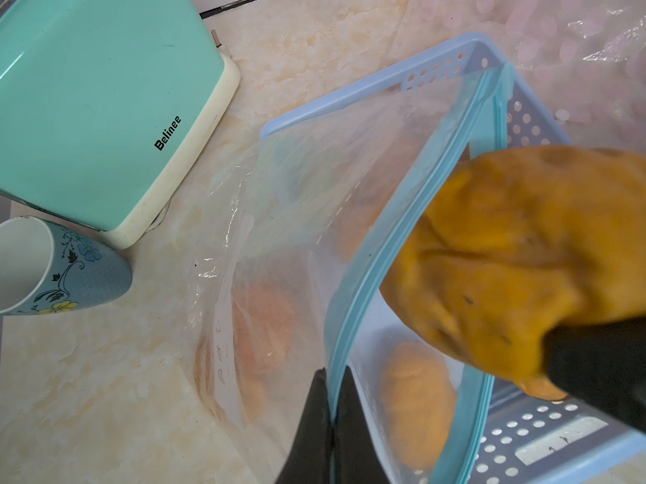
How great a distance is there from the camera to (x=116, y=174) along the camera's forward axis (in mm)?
280

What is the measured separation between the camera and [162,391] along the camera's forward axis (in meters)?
0.300

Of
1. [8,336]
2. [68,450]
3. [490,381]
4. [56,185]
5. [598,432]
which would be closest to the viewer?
[490,381]

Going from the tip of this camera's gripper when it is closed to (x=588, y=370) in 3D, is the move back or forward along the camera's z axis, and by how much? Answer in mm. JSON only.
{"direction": "back", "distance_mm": 32}

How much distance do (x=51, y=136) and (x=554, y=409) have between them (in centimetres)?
46.9

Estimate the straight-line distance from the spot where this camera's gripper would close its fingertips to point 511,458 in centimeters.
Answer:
20.5

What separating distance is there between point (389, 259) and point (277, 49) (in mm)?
430

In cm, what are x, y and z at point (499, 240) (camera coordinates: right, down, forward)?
(5.9, -0.1, 9.0)

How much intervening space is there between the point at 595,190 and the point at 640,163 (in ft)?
0.074

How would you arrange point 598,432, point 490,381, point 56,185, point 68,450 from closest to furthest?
1. point 490,381
2. point 598,432
3. point 56,185
4. point 68,450

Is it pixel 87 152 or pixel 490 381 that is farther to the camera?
pixel 87 152

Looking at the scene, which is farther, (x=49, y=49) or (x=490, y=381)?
(x=49, y=49)

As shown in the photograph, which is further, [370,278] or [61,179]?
[61,179]

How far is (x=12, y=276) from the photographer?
25.7 cm

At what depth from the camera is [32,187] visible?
0.228 meters

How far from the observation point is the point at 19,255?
257 millimetres

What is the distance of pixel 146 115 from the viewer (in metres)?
0.280

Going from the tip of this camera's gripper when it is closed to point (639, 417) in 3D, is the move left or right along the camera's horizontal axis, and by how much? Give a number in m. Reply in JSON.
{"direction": "right", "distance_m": 0.067}

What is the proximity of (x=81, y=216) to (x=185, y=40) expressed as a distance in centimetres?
20.1

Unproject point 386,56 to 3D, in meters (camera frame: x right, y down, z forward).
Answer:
(0.091, -0.248, 0.375)

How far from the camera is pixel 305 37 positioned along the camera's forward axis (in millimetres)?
400

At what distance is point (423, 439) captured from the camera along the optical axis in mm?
211

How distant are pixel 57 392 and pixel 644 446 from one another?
1.710ft

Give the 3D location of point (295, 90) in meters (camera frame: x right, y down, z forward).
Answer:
(-0.038, -0.201, 0.376)

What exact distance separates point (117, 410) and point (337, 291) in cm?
34.4

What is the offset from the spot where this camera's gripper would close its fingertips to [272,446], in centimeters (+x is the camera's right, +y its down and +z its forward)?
(-4.8, 12.6, 15.6)

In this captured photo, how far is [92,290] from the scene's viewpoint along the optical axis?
0.911ft
